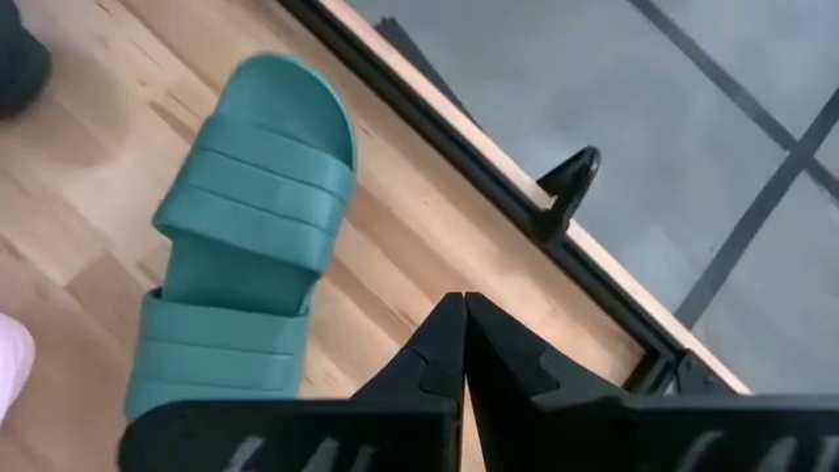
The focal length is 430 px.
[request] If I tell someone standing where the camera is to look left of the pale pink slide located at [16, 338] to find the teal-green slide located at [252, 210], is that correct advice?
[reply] no
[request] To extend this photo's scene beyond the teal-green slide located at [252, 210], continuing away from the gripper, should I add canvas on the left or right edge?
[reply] left
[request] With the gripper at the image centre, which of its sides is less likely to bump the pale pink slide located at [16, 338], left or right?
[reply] right
